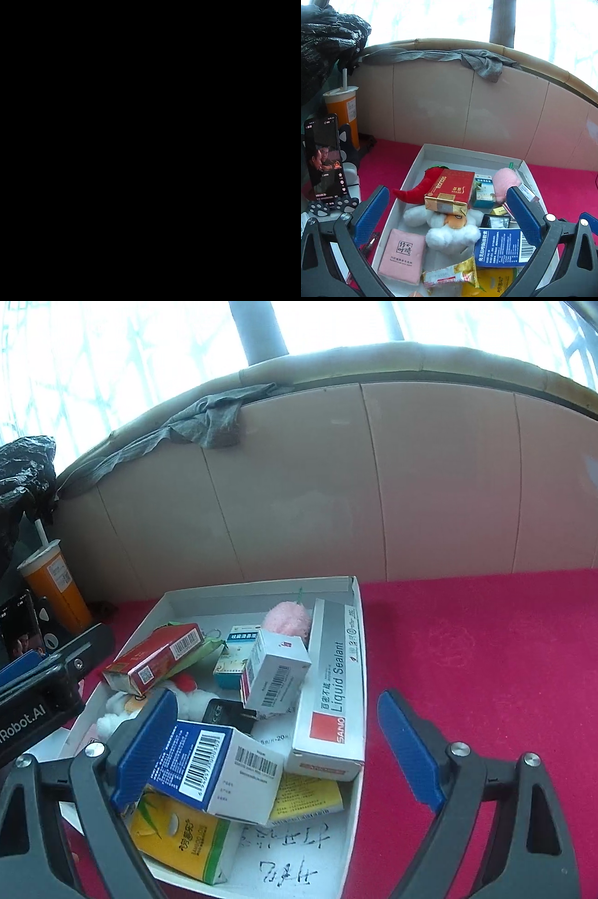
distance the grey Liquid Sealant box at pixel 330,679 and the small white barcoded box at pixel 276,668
Roughly 4cm.
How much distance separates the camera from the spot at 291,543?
Roughly 36cm.
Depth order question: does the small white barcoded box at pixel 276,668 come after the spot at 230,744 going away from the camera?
Yep.
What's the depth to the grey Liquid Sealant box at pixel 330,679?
Roughly 19cm.
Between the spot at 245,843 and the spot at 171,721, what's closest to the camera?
The spot at 171,721.
